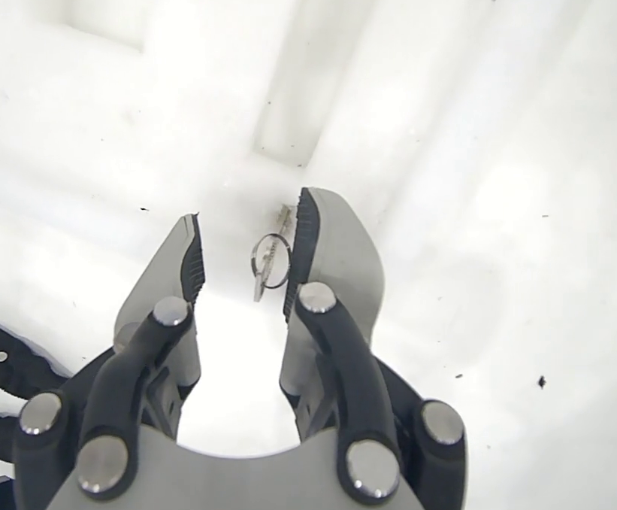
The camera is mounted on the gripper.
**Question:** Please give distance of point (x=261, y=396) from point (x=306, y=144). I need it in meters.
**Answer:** about 0.177m

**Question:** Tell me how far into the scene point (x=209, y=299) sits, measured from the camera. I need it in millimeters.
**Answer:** about 206mm

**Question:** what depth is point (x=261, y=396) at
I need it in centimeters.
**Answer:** about 24.2cm

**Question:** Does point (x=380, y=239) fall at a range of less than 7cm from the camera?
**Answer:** no

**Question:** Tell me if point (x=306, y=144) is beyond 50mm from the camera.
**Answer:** yes

